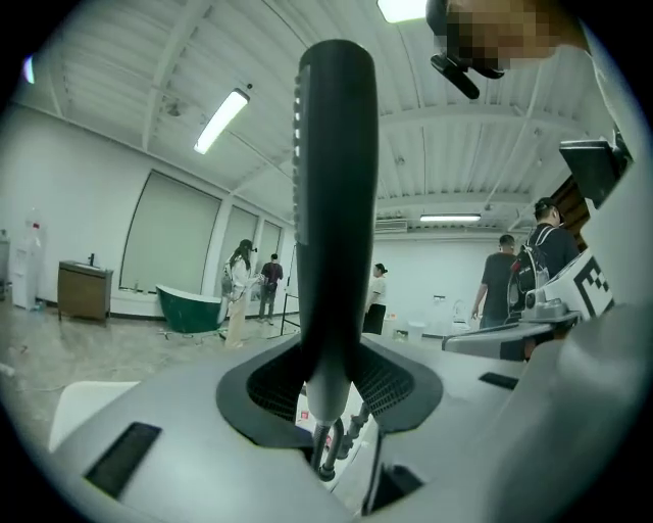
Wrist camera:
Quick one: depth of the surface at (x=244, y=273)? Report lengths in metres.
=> Relative to the camera, the surface at (x=244, y=273) sits at a depth of 1.566 metres.
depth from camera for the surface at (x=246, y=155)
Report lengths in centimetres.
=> Along the camera's viewing axis, the surface at (x=246, y=155) is 182.9 centimetres out.
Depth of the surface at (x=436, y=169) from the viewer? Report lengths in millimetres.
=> The distance from the camera to the surface at (x=436, y=169) is 1873 millimetres.
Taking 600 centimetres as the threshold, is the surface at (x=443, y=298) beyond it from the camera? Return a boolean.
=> False
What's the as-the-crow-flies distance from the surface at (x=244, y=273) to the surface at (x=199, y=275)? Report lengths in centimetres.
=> The direct distance between the surface at (x=244, y=273) and the surface at (x=199, y=275) works out to 129.8 centimetres.
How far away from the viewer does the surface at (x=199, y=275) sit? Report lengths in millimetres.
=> From the lens, the surface at (x=199, y=275) is about 2097 millimetres away.
